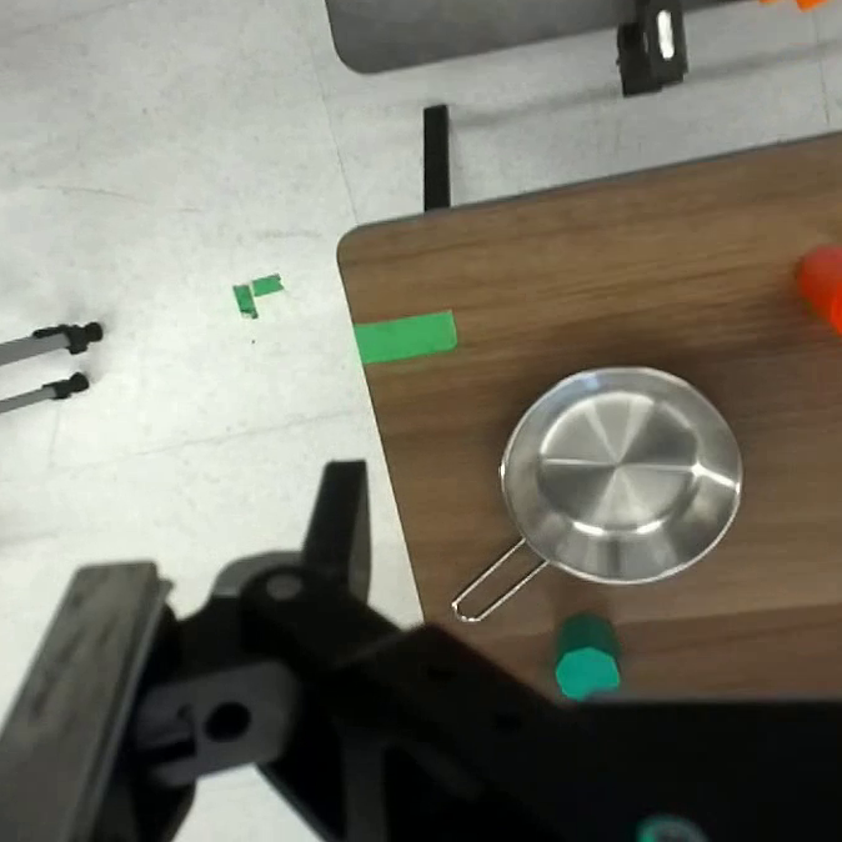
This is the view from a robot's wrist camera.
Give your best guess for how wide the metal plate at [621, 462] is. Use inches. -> 5.5 in
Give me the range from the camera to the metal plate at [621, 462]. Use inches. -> 22.0 in
